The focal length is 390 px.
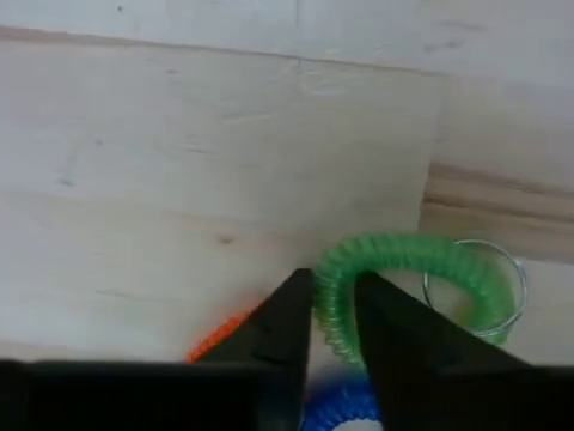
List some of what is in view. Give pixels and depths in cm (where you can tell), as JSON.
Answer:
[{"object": "clear ring", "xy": [488, 287]}, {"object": "desk", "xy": [129, 156], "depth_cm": 9.5}]

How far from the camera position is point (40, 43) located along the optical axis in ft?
0.297

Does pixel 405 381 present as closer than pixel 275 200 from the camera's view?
Yes

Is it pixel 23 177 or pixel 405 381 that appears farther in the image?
pixel 23 177

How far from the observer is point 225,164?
93mm

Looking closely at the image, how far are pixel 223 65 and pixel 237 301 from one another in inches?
2.25

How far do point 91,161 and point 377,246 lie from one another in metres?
0.073

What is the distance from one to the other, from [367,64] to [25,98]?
8.1cm

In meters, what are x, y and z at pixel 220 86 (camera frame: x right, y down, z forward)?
(-0.015, -0.029, 0.089)

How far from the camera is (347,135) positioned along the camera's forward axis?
89mm

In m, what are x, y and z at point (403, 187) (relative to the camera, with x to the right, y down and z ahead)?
(0.027, -0.007, 0.090)

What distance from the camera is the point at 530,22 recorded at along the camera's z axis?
3.11 inches

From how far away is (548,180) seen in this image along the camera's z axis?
8.6cm

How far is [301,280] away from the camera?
0.310 feet

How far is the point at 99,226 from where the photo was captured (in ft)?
0.327

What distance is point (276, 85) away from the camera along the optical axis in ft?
0.287

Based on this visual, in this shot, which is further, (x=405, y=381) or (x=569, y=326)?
(x=569, y=326)

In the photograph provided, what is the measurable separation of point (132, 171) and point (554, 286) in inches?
4.22
